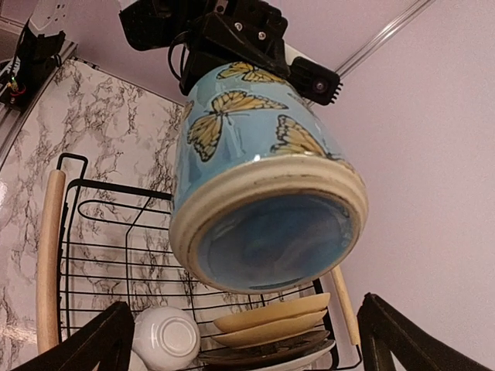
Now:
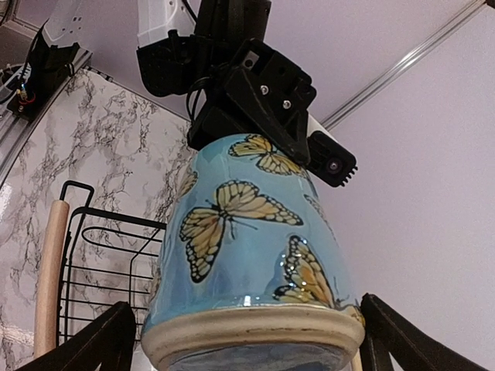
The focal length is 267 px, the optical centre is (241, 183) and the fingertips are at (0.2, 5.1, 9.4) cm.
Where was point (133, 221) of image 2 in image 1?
[127, 191]
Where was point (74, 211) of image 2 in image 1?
[70, 183]
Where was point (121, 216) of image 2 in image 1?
[116, 187]
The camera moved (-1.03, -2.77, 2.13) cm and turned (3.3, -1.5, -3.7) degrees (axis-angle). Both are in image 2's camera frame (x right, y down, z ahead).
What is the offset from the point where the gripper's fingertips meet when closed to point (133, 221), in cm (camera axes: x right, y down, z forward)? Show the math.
In image 1: (127, 191)
Lens distortion: too large to triangulate
Estimated depth ≈ 30.4 cm
Right of the camera ≈ -13.1 cm
Down from the camera ≈ 4.6 cm
Offset = (right, down, depth) - fingertips = (-13.1, 4.6, 30.4) - (0.2, 5.1, 9.4) = (-13.3, -0.5, 21.0) cm
Between the fingers? no
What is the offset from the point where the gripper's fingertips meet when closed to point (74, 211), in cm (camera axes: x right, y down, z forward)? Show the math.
In image 1: (70, 183)
Lens distortion: too large to triangulate
Estimated depth ≈ 25.5 cm
Right of the camera ≈ -18.5 cm
Down from the camera ≈ 3.1 cm
Offset = (right, down, depth) - fingertips = (-18.5, 3.1, 25.5) - (0.2, 5.1, 9.4) = (-18.7, -2.0, 16.1) cm
Between the fingers? no
